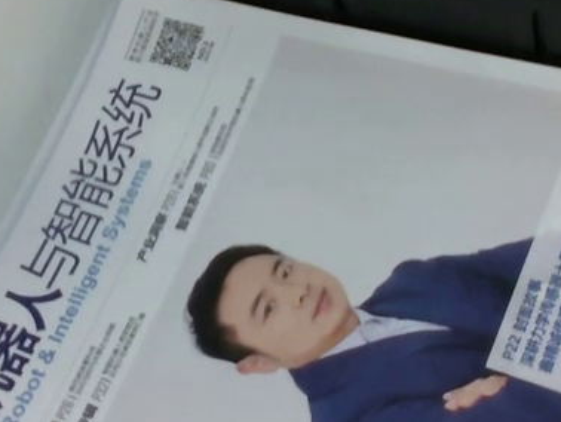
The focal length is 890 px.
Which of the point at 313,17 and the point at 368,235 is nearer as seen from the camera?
the point at 368,235

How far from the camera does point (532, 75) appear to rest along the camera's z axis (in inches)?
13.57

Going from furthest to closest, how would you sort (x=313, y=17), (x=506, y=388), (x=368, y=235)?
(x=313, y=17), (x=368, y=235), (x=506, y=388)

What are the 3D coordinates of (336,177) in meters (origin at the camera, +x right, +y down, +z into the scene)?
(0.022, -0.013, 0.356)

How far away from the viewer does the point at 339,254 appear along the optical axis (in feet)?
1.12

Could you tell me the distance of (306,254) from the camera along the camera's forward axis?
0.35 metres

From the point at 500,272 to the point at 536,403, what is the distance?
49 millimetres

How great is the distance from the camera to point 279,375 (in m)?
0.33

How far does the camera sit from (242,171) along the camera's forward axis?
0.37 meters

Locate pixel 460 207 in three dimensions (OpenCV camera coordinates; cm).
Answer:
(6.7, -0.1, 33.5)

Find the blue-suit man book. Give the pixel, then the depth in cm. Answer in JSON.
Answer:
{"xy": [333, 293], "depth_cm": 33.7}

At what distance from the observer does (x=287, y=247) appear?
1.150 feet

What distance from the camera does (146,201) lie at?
380 mm

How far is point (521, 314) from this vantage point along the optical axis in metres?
0.31

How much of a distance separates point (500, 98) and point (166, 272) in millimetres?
148

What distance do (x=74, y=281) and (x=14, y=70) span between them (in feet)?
0.49

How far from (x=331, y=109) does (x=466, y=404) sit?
133mm

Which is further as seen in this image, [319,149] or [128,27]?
[128,27]
